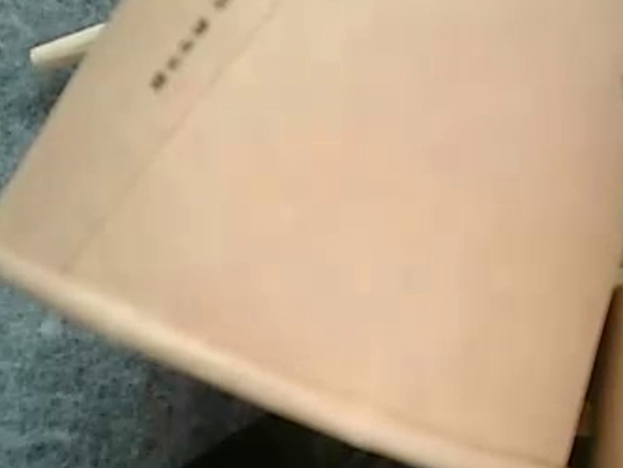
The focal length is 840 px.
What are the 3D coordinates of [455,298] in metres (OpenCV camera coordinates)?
(0.013, 0.006, 0.074)

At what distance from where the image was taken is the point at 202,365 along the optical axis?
0.07 metres

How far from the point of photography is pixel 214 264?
0.233 ft

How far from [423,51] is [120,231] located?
0.03 meters

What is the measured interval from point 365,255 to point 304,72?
0.054 ft

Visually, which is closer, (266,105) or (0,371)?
(266,105)

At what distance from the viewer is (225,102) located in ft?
0.24

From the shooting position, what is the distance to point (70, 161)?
3.18 inches

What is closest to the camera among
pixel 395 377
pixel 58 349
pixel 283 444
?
pixel 395 377

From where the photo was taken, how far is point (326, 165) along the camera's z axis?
72mm

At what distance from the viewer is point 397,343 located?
72 mm

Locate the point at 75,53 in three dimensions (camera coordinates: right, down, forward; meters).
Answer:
(-0.040, -0.031, 0.149)

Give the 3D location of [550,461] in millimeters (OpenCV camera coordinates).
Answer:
(24, 22, 82)

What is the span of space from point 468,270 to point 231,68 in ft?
0.09

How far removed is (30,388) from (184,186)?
0.09m

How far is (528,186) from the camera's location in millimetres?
77

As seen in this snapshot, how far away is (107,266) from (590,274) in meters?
0.05

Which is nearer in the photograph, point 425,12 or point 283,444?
point 425,12

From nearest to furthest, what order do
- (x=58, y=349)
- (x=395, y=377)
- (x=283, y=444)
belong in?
(x=395, y=377) → (x=283, y=444) → (x=58, y=349)

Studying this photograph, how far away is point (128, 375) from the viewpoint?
141 mm

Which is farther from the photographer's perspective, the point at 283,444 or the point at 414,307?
the point at 283,444

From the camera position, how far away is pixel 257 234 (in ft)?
0.23
